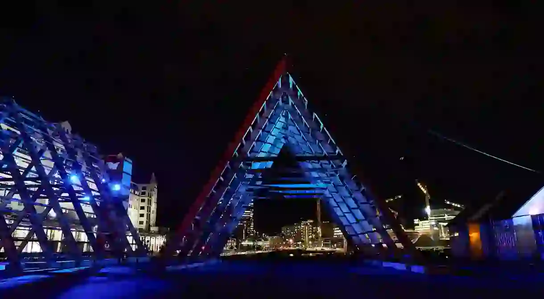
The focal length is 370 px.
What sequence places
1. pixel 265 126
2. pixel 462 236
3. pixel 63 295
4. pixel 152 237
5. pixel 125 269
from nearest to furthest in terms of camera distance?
pixel 63 295
pixel 125 269
pixel 265 126
pixel 462 236
pixel 152 237

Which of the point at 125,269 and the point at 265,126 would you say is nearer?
the point at 125,269

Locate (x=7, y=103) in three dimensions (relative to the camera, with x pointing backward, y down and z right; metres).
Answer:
(-15.20, -1.91, -10.86)

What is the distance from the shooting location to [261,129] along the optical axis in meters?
22.6

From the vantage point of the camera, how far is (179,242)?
781 inches

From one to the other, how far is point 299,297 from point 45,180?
39.6ft

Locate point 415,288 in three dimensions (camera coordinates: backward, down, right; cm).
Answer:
(-1146, 433, 444)

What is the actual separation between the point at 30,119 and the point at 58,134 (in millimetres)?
2724

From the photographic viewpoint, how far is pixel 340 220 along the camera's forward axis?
30.0 m

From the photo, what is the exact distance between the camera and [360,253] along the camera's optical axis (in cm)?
3522

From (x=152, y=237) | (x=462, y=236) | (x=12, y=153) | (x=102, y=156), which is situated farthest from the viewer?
(x=152, y=237)

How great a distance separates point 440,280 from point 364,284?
3.28m

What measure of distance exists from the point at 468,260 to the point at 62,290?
31019 mm

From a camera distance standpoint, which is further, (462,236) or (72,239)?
(462,236)

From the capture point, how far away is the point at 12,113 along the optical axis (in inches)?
608

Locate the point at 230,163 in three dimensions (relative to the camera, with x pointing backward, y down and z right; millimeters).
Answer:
(-21859, 844, -2438)

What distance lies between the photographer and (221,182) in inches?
880

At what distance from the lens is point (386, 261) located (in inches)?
960

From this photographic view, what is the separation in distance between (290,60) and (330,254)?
4789 centimetres

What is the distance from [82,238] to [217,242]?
62.6 ft

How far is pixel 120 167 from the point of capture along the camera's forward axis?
3909 cm

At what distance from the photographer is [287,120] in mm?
25188

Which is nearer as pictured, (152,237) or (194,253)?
(194,253)
